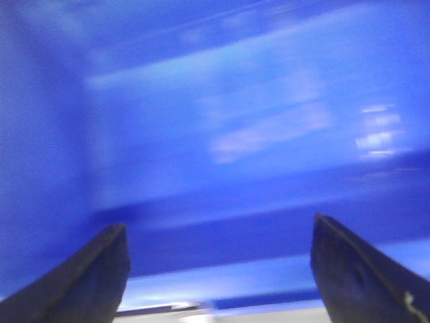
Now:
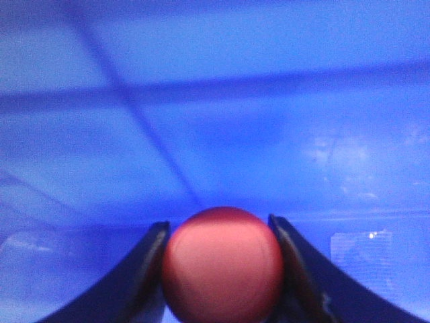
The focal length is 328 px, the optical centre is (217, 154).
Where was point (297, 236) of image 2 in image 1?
on the gripper
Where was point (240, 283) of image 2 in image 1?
out of view
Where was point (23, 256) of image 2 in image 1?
[113, 56]
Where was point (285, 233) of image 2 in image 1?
on the gripper
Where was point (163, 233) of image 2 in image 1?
on the gripper
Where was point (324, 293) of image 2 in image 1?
on the gripper
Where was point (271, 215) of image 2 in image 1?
on the gripper
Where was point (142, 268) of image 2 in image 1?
on the gripper
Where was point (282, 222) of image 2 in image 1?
on the gripper
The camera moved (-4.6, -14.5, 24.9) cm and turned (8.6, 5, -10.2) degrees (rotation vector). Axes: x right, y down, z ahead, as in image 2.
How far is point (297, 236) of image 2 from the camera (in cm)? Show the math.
In image 1: it moves with the camera, so can't triangulate
Depth ≈ 9.8 cm
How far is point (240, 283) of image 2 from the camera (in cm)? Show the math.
In image 1: out of view, so can't triangulate
Depth ≈ 8.6 cm
